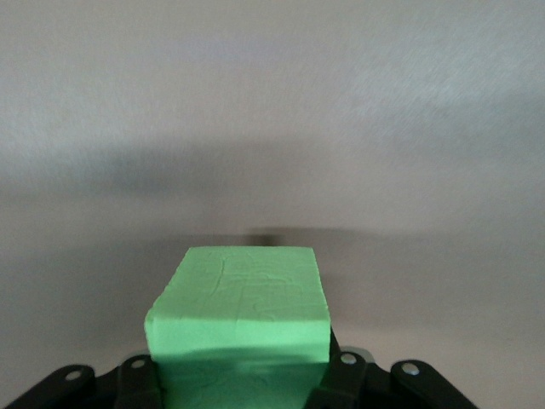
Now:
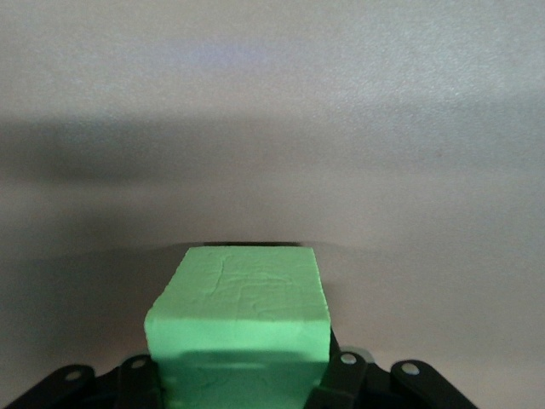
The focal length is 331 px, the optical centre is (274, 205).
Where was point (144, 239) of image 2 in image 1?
hidden
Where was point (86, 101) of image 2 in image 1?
[142, 214]
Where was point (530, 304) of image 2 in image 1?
[519, 358]
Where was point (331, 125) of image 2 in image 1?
[330, 222]
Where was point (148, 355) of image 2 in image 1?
on the gripper
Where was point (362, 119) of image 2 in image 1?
[354, 216]
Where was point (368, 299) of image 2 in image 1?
[373, 356]
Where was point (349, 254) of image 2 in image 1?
[353, 320]
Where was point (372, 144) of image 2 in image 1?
[364, 234]
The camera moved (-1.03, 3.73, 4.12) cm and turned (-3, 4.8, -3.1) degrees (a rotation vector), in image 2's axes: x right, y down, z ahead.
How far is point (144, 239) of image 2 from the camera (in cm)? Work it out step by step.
Match in image 1: hidden, so can't triangulate
Depth by eye: about 16.4 cm
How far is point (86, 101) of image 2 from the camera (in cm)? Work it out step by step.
Match in image 1: (142, 214)
Lens distortion: small
Corrected for the turn = (142, 214) rotated by (3, -4.8, 3.1) degrees = (109, 188)
Shift in y = 188 - 101 = 87 px
Pixels from centre = 188 - 205 = -17 px
Depth = (focal length * move down - pixels from centre * move ahead) / shift = (331 * 3.73 - (-17) * 4.12) / 87 = (1234.63 - (-70.04)) / 87 = 1304.67 / 87 = 15.0 cm
